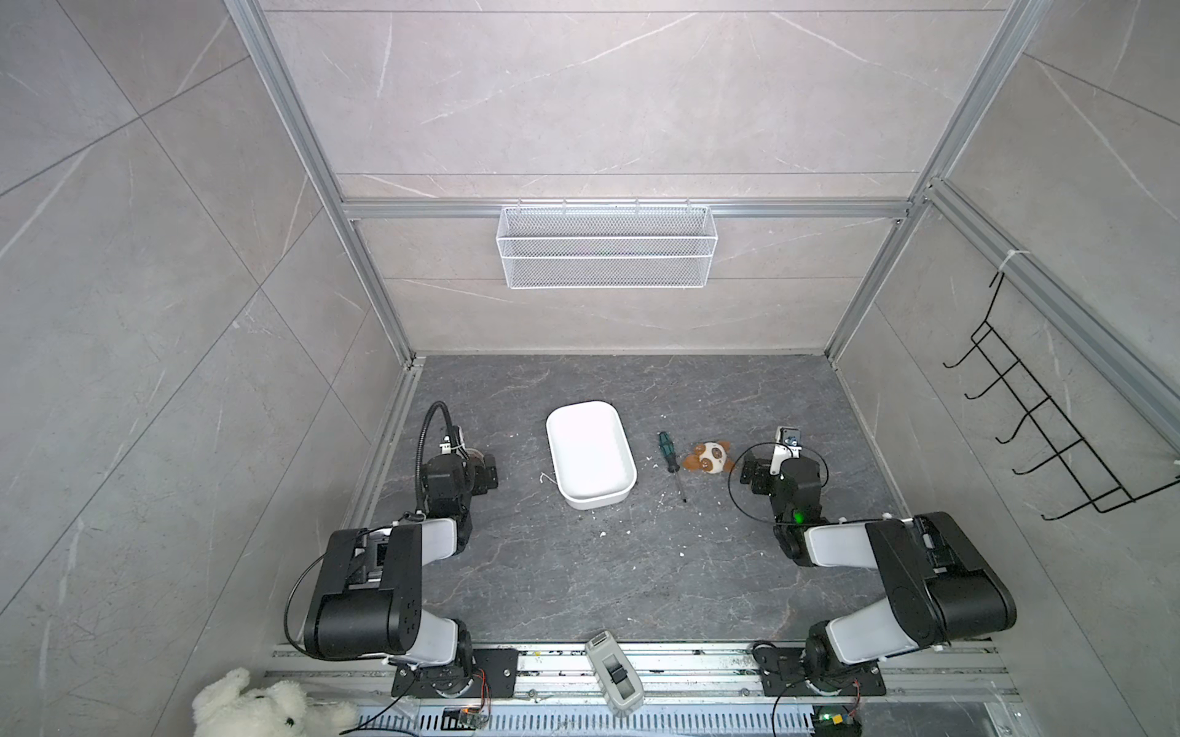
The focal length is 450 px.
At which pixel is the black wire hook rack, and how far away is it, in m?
(989, 339), 0.778 m
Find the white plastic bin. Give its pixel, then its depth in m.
(594, 462), 1.013 m
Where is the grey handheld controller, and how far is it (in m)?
(613, 668), 0.721 m
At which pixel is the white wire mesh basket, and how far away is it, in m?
(535, 251), 0.900 m
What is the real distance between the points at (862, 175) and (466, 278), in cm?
88.2
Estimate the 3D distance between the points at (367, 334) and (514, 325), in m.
0.35
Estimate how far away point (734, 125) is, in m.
0.83
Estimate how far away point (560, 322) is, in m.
1.18
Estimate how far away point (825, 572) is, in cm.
86.2
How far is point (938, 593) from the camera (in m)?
0.45
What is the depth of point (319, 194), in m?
0.88
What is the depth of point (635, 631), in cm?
79.6
